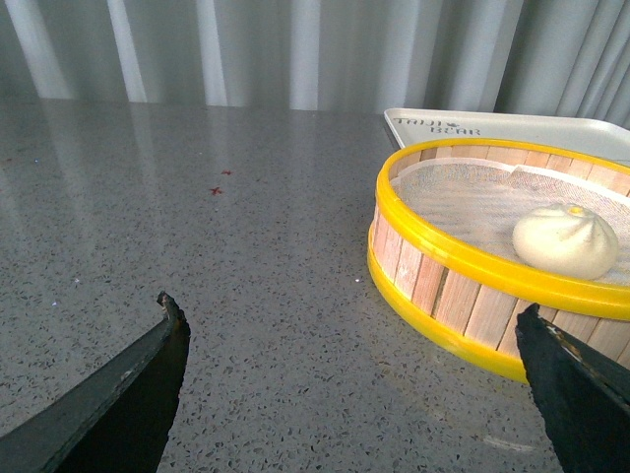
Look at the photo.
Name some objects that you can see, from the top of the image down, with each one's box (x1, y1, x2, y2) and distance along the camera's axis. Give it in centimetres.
1. white curtain: [0, 0, 630, 128], 63.8 cm
2. white plastic tray: [385, 108, 630, 167], 62.3 cm
3. yellow-rimmed steamer basket: [368, 139, 630, 382], 20.8 cm
4. white steamed bun: [513, 204, 619, 280], 23.5 cm

